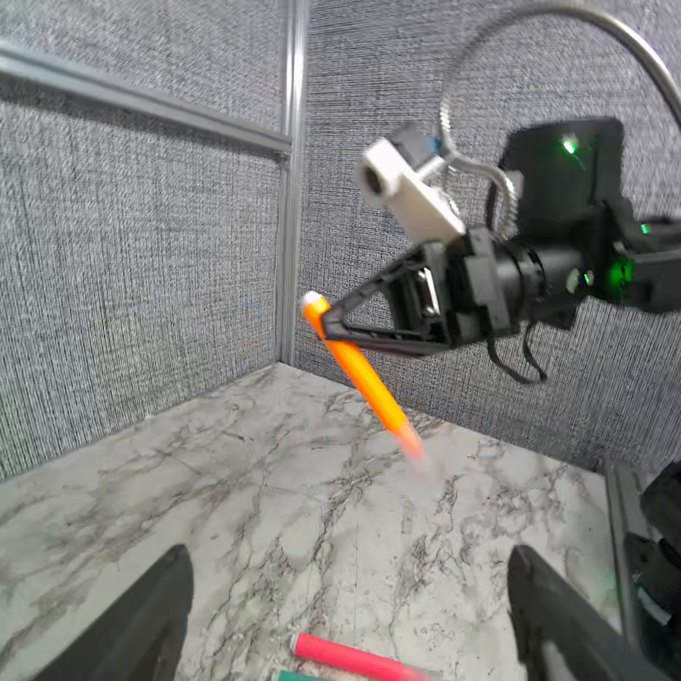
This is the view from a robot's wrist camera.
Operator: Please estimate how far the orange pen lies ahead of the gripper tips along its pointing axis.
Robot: approximately 5.9 inches
